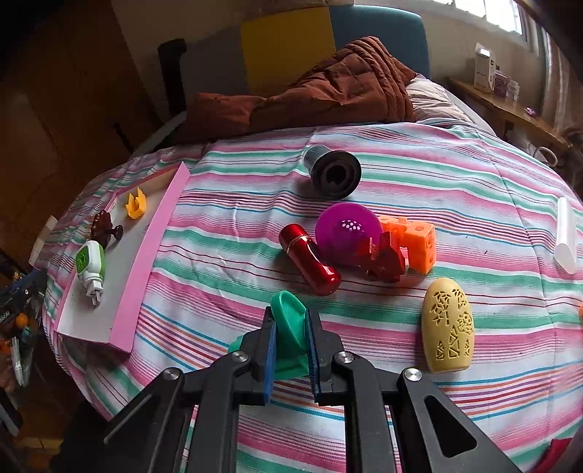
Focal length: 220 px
The red cylinder located at (323, 278) measures 2.1 cm across.
The red cylinder located at (323, 278) has a depth from the camera of 16.7 cm.
